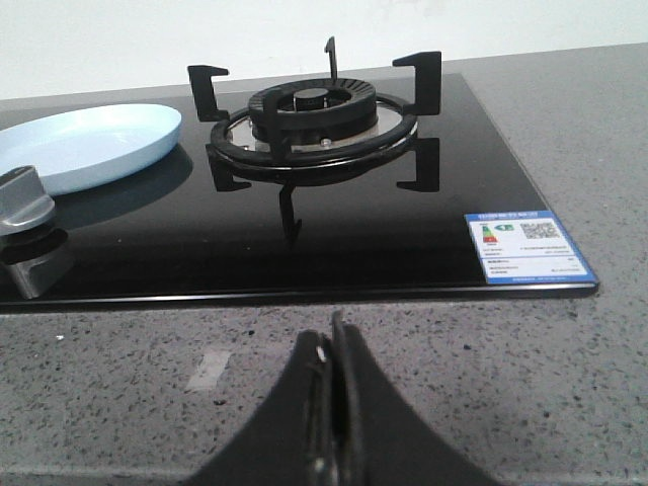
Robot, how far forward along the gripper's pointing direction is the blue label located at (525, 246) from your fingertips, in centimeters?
Approx. 13.2 centimeters
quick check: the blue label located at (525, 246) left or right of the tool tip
Right
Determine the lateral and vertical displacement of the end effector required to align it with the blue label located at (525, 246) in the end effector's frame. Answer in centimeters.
Right by 9.7 centimeters and down by 2.3 centimeters
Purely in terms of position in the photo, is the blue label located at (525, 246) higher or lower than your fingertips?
Higher
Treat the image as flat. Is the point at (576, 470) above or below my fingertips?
Below
